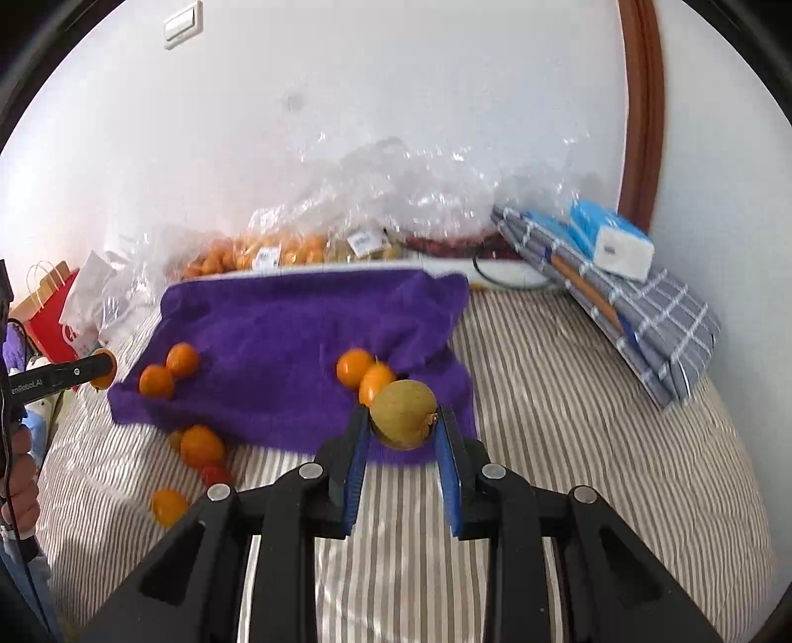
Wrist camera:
Query: Suppose a lens blur is added that grows stronger with distance from the camera. Which of the blue tissue pack or the yellowish-green round fruit located at (404, 411) would be less blurred?
Result: The yellowish-green round fruit.
Query: If the arm drove the camera straight at either of the yellowish-green round fruit located at (404, 411) or the blue tissue pack at the same speed, which would leave more time to stop before impact?
Result: The blue tissue pack.
Query: If the gripper drifted off the yellowish-green round fruit located at (404, 411) and ended up over the blue tissue pack, which way did it drift, right or left?
Result: Right.
Query: A point one quarter of the way from the blue tissue pack toward the yellowish-green round fruit located at (404, 411) lies on which side of the blue tissue pack, left or right?
Result: Left.
Query: If the folded checked cloth located at (644, 317) were pushed directly away from the centre of the photo, which way would it move in the image, left or right?
Result: Right.
